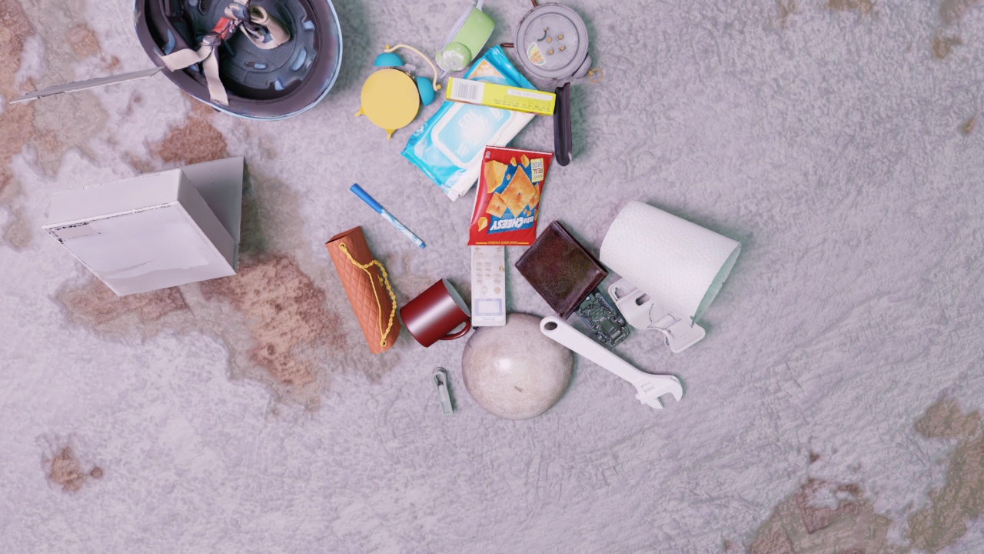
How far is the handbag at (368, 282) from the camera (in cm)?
104.2
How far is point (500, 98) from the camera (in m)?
0.949
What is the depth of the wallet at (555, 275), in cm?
105.6
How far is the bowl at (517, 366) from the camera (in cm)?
108.4
